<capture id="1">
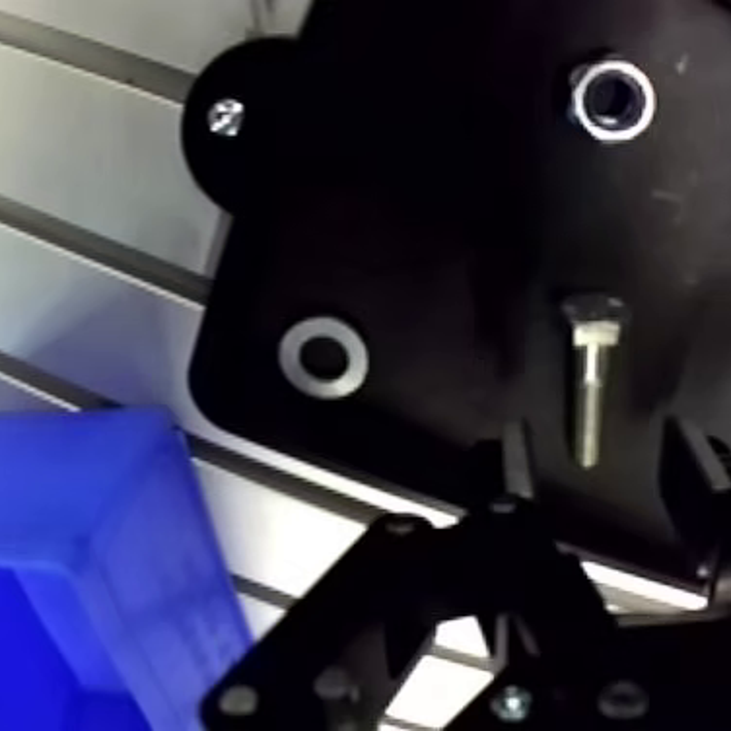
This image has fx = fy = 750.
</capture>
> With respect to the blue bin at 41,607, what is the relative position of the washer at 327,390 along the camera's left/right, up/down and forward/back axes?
13.0 centimeters to the right, 8.8 centimeters up, 5.5 centimeters back
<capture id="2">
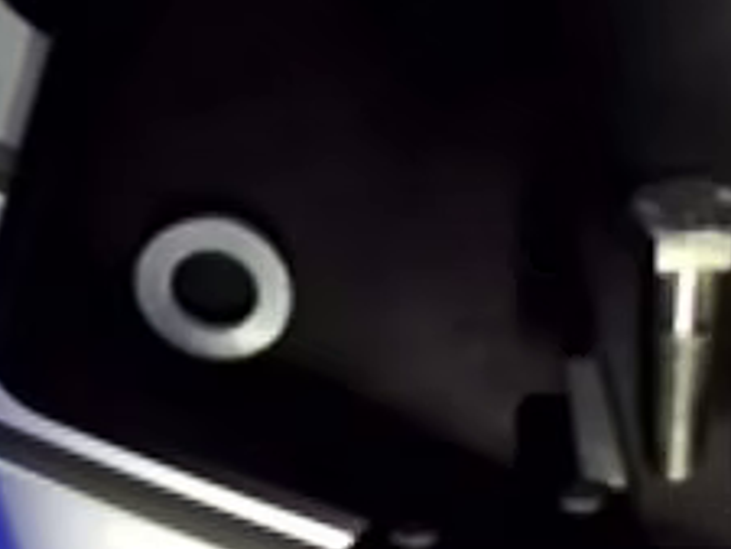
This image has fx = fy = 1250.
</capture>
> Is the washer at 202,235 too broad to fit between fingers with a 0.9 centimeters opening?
yes
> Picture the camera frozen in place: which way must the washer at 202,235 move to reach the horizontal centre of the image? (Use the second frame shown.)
right
